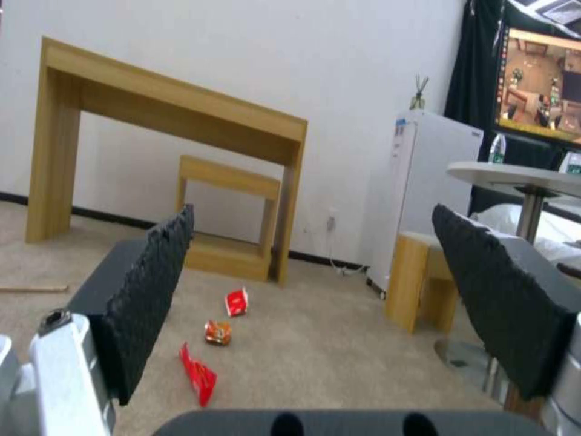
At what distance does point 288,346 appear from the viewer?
1171 mm

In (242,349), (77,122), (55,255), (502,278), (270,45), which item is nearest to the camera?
(502,278)

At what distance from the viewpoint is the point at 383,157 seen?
245.5 centimetres

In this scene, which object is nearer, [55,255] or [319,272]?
[55,255]

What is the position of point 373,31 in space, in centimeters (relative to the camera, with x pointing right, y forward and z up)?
(65.5, 229.8, 111.3)

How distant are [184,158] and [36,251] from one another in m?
0.753

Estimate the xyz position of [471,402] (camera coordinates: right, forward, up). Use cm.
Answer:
(70.7, 112.6, -54.2)

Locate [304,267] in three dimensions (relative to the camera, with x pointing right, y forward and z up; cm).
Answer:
(10.5, 220.7, -28.4)

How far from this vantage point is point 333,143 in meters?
2.341

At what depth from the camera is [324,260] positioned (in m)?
2.430

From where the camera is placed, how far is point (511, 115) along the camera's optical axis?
42.82 inches

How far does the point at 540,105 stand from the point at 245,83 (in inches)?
67.24

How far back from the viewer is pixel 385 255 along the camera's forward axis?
2021 millimetres

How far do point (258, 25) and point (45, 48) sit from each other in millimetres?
1268

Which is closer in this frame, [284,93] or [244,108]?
[244,108]

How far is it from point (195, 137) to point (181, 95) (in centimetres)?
36.4

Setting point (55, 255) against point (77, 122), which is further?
point (77, 122)

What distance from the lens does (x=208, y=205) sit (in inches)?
85.56

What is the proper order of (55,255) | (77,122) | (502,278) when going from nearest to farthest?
(502,278)
(55,255)
(77,122)

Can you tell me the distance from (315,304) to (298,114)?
1.147 metres

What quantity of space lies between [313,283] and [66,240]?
1449mm

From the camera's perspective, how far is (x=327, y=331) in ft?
4.468

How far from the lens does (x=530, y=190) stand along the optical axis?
48.50 inches
